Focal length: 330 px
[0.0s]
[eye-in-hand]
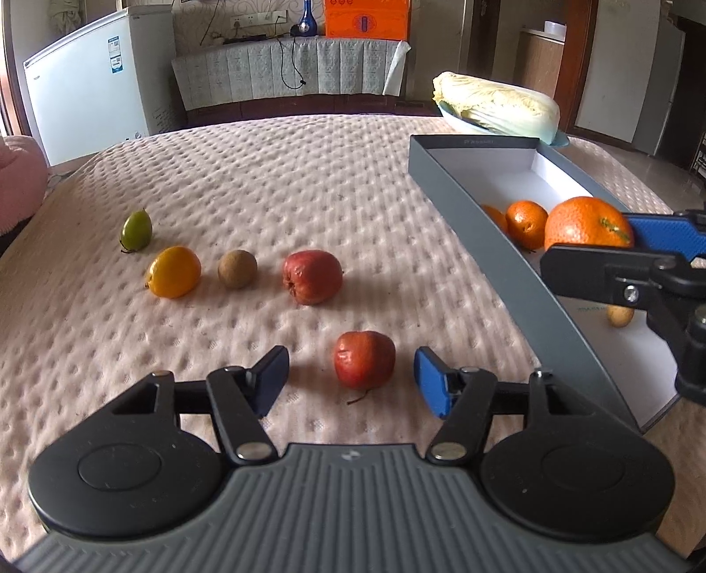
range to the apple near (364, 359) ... 143 mm
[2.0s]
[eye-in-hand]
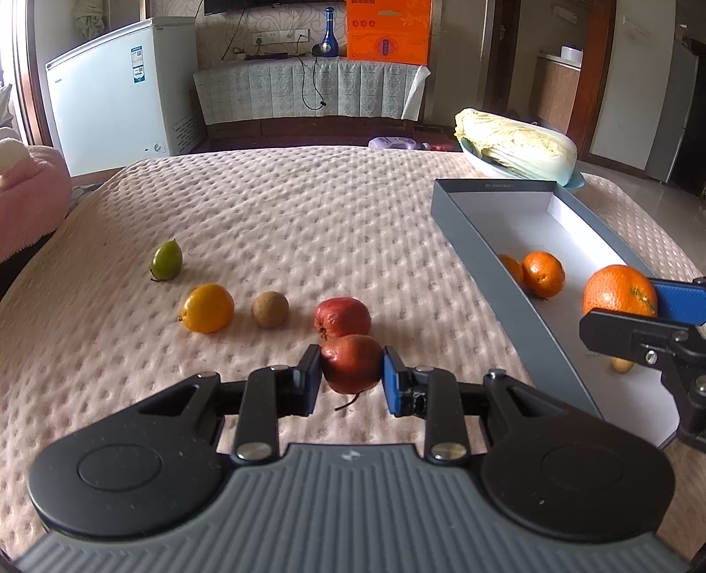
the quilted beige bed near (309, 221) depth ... 325 mm
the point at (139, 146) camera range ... 1403 mm
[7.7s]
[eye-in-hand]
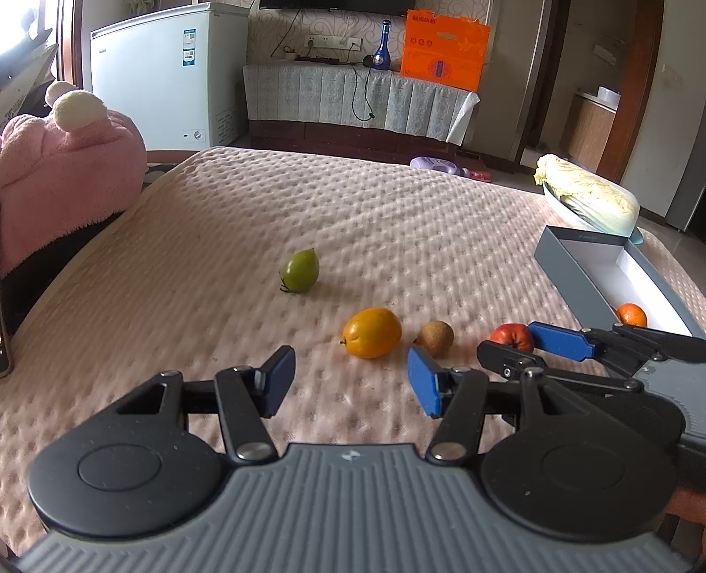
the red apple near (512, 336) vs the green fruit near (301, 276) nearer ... the red apple
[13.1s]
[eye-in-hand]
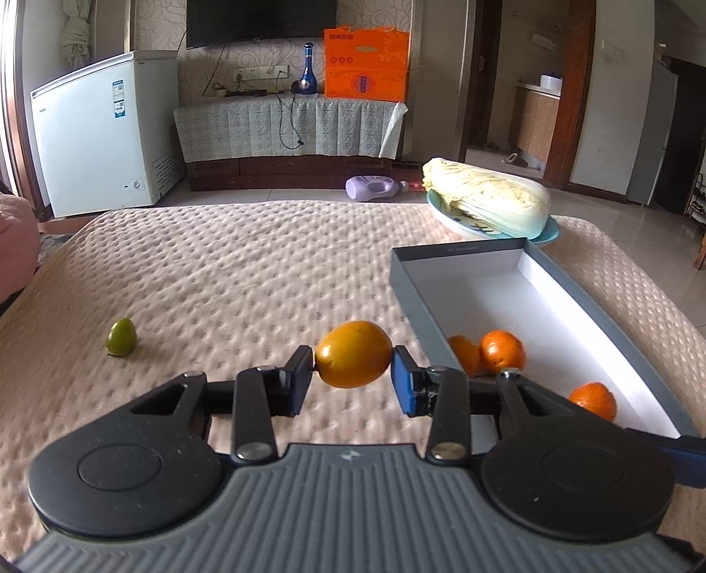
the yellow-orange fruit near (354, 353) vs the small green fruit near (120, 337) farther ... the small green fruit
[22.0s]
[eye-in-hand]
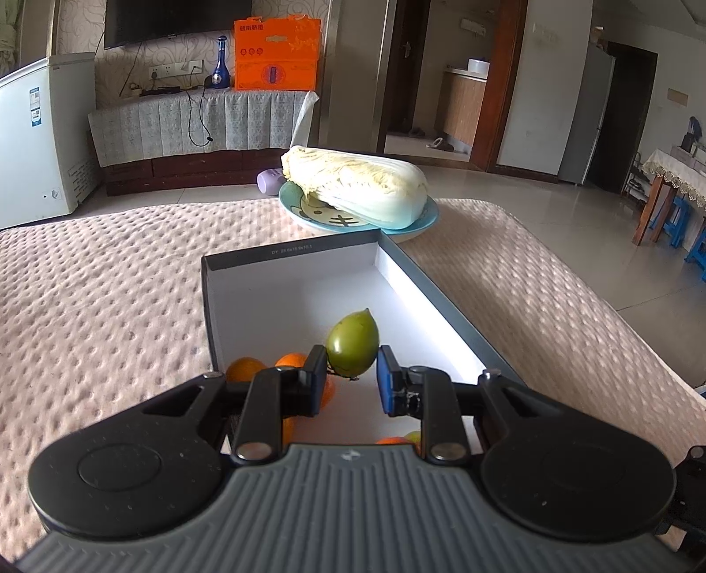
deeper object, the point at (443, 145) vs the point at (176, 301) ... the point at (443, 145)
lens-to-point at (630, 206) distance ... 2862 mm
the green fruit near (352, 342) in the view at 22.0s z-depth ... 144 mm
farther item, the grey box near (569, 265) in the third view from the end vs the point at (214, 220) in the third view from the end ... the point at (214, 220) in the third view from the end
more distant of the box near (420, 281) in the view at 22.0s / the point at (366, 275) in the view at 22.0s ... the point at (366, 275) in the view at 22.0s
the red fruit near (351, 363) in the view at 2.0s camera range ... 134 mm
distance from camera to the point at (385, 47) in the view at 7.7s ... 1535 mm
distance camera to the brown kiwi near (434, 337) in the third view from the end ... 213 mm
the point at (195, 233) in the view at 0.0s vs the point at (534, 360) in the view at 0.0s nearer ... the point at (534, 360) in the view at 0.0s
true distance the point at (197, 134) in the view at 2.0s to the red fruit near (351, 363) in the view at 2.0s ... 2059 mm
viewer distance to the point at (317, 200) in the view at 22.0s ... 438 mm
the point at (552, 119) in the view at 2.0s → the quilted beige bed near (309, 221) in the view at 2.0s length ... 3285 mm
